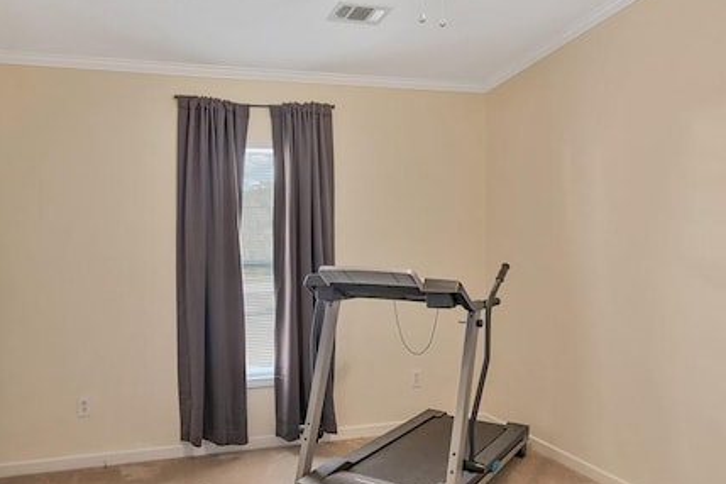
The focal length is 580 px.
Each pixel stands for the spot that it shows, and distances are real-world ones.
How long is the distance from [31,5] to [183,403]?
2.40 meters

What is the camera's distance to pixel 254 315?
12.7 ft

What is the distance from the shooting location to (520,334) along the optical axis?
4.08 meters

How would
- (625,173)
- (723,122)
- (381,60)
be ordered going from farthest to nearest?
(381,60) → (625,173) → (723,122)

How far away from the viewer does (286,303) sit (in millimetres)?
3809

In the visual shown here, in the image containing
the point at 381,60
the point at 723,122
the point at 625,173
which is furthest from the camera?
the point at 381,60

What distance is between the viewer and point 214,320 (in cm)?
361

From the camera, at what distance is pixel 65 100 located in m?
3.39

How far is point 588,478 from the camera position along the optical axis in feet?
11.2

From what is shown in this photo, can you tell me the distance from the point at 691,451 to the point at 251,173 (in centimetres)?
288

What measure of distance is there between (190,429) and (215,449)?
27cm

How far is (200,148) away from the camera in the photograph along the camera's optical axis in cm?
363

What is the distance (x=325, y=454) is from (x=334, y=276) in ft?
5.07

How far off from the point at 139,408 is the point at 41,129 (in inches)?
72.3

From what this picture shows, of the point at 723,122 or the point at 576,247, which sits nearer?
the point at 723,122

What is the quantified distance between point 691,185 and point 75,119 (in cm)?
334

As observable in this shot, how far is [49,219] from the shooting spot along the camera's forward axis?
131 inches

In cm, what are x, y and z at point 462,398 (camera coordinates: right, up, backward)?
(44, -70, -262)

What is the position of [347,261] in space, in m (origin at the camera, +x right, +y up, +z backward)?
(-0.12, -0.14, -4.09)

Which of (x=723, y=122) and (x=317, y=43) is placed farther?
(x=317, y=43)

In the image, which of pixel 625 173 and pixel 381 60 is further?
pixel 381 60

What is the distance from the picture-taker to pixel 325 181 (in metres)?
3.94

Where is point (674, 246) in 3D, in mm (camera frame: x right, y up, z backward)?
(1466, -28, -2967)
